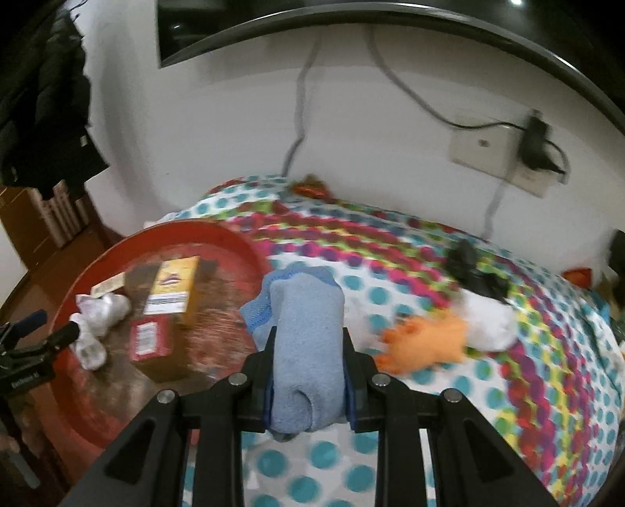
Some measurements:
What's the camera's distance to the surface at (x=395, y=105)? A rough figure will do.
0.27 m.
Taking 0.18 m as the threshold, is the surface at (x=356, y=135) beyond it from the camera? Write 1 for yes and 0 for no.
1
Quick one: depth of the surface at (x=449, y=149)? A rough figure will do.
0.27 m.
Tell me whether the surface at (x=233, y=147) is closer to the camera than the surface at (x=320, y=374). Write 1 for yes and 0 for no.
0
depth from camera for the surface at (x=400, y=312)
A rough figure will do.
0.23 m.
